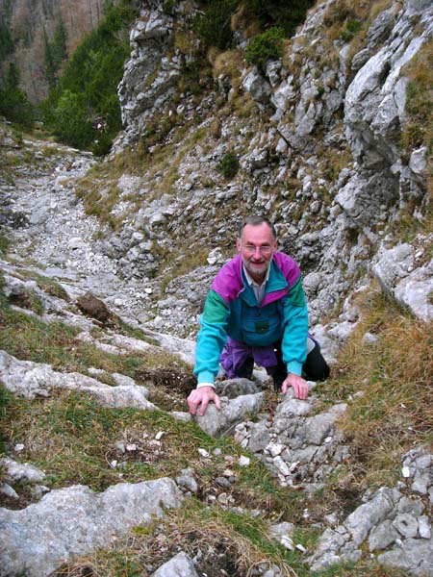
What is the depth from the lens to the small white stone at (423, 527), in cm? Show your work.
Opposite edges: (424, 515), (425, 538)
True span across the line of sight ≈ 15.7 cm
Span in pixels = √((425 - 424)² + (538 - 515)²) = 23 px
Focal length ≈ 420 px
Depth = focal length · true span / span in pixels = 420 · 15.7 / 23 = 286.7 cm
